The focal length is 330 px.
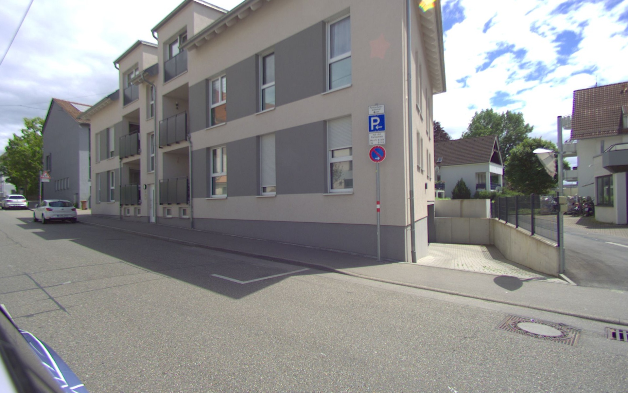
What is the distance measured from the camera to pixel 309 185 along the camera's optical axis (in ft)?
32.8

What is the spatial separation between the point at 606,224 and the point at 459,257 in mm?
9445

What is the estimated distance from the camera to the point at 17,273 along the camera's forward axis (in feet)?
22.1

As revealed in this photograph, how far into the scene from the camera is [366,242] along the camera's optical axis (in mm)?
8619

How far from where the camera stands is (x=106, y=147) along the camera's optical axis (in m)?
22.8

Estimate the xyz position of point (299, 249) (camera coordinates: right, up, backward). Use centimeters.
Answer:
(-28, -154, -965)

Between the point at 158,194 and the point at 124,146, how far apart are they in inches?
227

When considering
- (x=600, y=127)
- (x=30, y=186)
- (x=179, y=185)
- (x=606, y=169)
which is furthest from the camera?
(x=30, y=186)

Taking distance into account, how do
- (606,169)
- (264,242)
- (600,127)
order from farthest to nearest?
(600,127), (606,169), (264,242)

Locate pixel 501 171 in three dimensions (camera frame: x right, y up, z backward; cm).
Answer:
(3121, 380, -5294)

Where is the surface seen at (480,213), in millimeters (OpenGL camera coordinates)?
(9661, -1004, -18431)

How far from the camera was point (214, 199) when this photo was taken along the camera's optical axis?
13.6 m

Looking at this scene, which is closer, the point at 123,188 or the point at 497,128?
the point at 123,188

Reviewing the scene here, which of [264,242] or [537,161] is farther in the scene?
[537,161]

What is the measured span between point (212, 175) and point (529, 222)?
461 inches

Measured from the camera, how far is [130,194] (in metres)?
19.3

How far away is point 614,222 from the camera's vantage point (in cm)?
1711

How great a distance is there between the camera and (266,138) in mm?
11620

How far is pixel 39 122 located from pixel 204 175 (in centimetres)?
5941

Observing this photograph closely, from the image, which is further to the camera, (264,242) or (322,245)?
(264,242)

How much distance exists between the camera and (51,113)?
144ft

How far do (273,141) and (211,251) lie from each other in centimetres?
413

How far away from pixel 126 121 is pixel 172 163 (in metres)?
6.46
